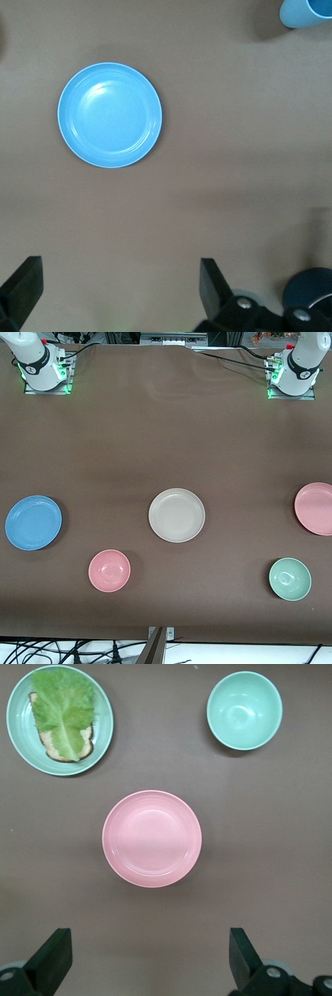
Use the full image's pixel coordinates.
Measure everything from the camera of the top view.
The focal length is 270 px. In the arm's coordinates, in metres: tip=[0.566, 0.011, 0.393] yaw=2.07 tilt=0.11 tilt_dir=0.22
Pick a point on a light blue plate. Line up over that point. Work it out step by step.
Light blue plate: pixel (109, 114)
Spot straight below the gripper: (139, 156)
Error right in the image: about -0.057 m
Error up in the image: about 0.082 m
Image right, in the arm's axes = (cos(yaw), sin(yaw)) = (cos(2.07), sin(2.07)) = (-0.479, 0.878)
Image up, in the arm's axes = (-sin(yaw), cos(yaw)) = (-0.878, -0.479)
Move = error right * image right + error up * image up = -0.057 * (-0.479, 0.878) + 0.082 * (-0.878, -0.479) = (-0.045, -0.089) m
Goal = tip + move = (0.566, 0.011) + (-0.045, -0.089) = (0.521, -0.078) m
Length of the move = sqrt((-0.045)^2 + (-0.089)^2) = 0.100 m
Lined up before moving (within 0.02 m)? 0.100 >= 0.02, so no
